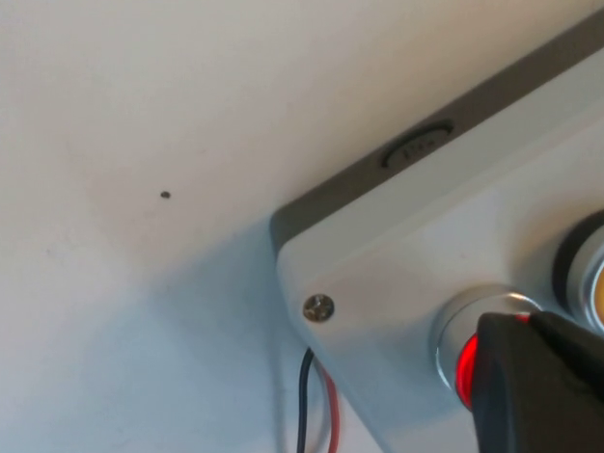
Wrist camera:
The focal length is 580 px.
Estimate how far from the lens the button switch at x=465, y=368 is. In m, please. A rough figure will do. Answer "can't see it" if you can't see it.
0.12
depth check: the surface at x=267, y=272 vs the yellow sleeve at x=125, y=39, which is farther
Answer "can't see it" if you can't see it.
can't see it
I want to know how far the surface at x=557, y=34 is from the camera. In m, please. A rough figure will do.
0.18
